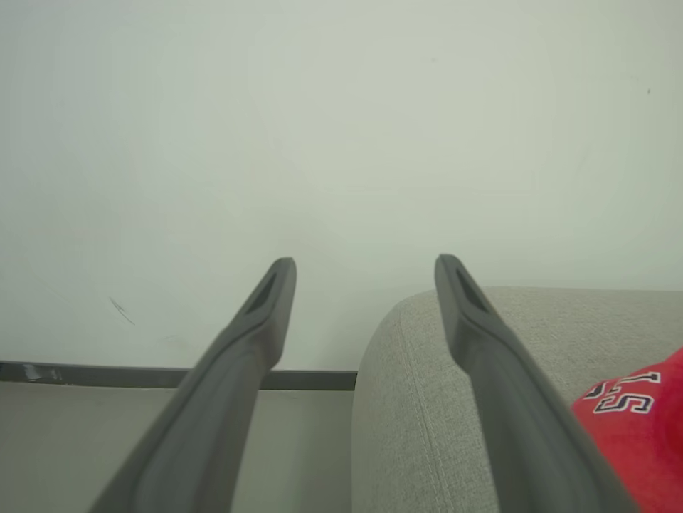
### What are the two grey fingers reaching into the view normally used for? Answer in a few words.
Gripping and picking things up

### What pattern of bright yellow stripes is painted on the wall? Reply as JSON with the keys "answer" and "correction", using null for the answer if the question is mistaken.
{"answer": null, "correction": "The wall has no yellow stripes; it is plain and pale with a few small marks."}

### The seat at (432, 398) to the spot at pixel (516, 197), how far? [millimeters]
455mm.

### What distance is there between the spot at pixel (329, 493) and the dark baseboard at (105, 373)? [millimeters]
530mm.

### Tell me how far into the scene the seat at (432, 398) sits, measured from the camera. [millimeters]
287mm.

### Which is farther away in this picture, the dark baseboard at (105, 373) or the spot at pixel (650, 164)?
The dark baseboard at (105, 373).

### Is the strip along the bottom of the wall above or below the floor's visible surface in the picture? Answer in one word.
Above

